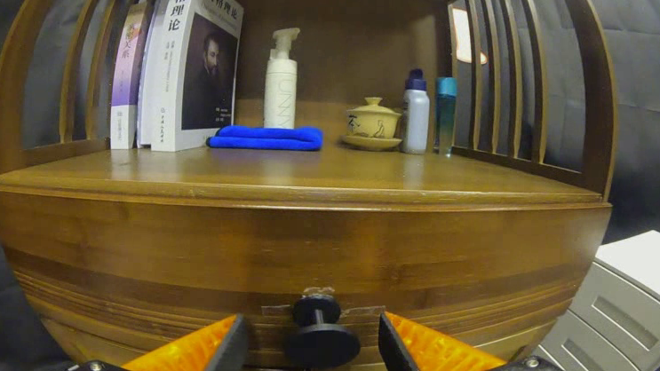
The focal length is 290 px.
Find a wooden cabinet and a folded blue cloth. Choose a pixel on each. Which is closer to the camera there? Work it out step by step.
Wooden cabinet: at (305, 238), depth: about 13.8 cm
Folded blue cloth: at (266, 138), depth: about 32.1 cm
Depths: 13.8 < 32.1
Closer to the camera: wooden cabinet
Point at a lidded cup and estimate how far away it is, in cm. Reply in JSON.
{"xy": [373, 122], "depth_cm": 35.3}
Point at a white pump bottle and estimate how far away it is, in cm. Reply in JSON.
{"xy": [282, 82], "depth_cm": 35.2}
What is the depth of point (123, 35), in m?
0.26
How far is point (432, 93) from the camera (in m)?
0.47
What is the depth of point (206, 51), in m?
0.30
